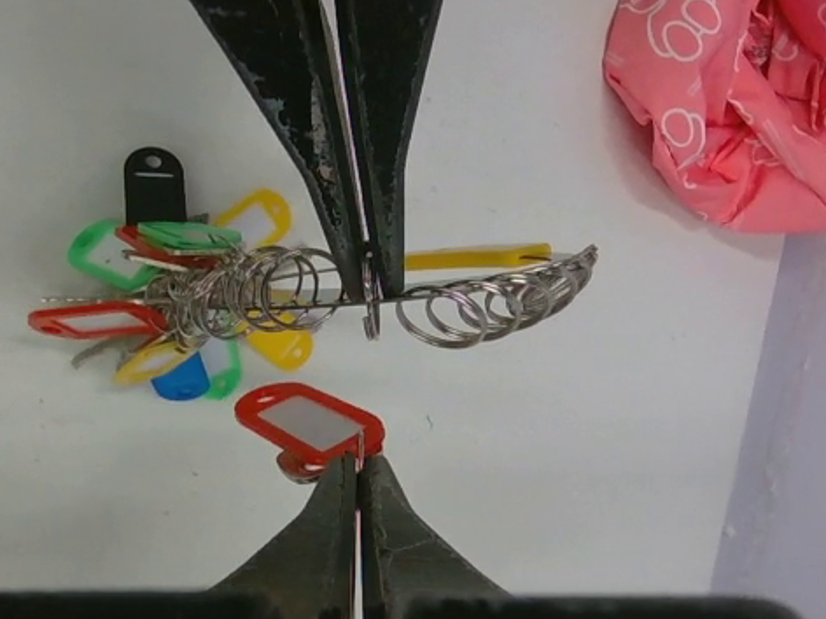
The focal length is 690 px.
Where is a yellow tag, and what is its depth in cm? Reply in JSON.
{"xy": [156, 359], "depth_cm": 25.3}
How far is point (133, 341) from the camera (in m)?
0.266
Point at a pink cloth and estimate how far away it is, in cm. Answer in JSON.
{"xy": [779, 83], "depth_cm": 47.7}
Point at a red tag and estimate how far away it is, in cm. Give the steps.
Location: (118, 319)
Endpoints: (28, 324), (161, 316)
Apparent size = √((161 - 28)² + (324 - 316)²) = 133 px
True size ≈ 4.7 cm
Depth = focal length × true size / apparent size = 690 × 4.7 / 133 = 24.4 cm
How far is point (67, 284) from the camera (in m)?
0.252
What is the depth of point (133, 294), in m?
0.238
